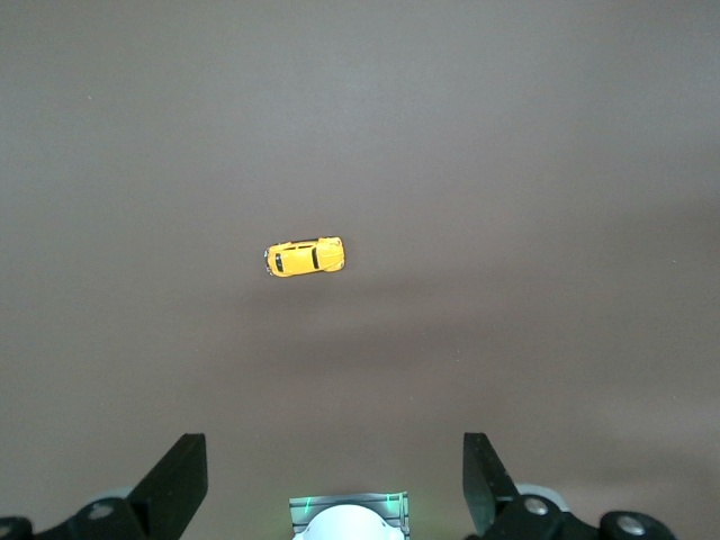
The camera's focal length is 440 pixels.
Prompt: Judging by the image, how wide do you think the yellow beetle car near (298,258) is? Tell me briefly.
Response: For the yellow beetle car near (298,258), the width is 45 millimeters.

Prompt: Along the viewing direction, how far away is the yellow beetle car near (298,258)? Tell me briefly.
Response: The yellow beetle car near (298,258) is at a depth of 592 millimeters.

Prompt: What's the overall length of the yellow beetle car near (298,258)? Tell me briefly.
Response: The longest side of the yellow beetle car near (298,258) is approximately 107 millimeters.

